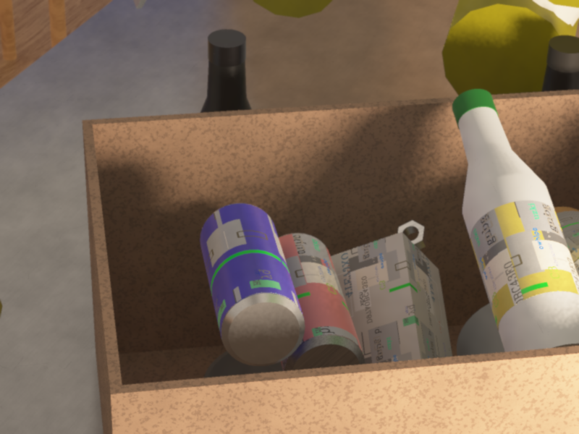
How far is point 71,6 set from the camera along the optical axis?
3413 millimetres

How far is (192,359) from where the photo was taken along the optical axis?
1255mm

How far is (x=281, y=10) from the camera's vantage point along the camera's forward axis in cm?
150.9

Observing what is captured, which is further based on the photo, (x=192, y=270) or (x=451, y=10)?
(x=451, y=10)

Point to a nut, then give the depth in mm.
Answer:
(415,228), 1152 mm

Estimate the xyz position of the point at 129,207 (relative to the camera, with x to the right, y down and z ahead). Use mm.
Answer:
(-120, -7, 1179)

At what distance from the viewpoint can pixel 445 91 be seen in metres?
1.62

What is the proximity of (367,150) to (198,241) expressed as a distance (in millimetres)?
148

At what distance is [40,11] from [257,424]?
2.58 metres

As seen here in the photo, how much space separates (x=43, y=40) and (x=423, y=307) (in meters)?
2.30

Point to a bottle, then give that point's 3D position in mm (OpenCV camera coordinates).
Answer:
(515, 236), at (148, 13, 1023)

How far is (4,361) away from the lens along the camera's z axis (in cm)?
125.2

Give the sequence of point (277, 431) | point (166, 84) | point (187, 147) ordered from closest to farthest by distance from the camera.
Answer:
1. point (277, 431)
2. point (187, 147)
3. point (166, 84)

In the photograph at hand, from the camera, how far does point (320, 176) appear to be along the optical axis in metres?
1.19

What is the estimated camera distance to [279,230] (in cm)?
121.4

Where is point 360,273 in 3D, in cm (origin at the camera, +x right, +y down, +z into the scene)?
(5.1, 4.1, 112.2)

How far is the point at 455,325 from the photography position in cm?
129.9

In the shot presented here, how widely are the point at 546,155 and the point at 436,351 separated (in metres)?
0.20

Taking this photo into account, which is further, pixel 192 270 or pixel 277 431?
pixel 192 270
